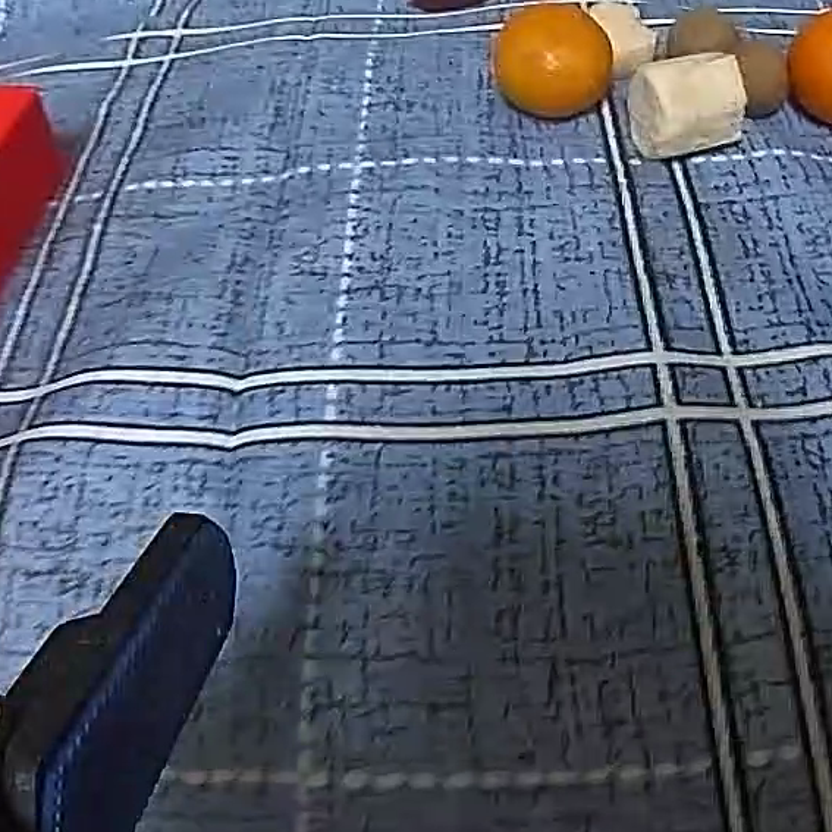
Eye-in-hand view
From what you can see, is one of the loose fruits too wide to fit between fingers opened to 2.6 inches? (yes/no)
No
Give the horizontal direction the loose fruits has to move in to be centred in the image.
Left
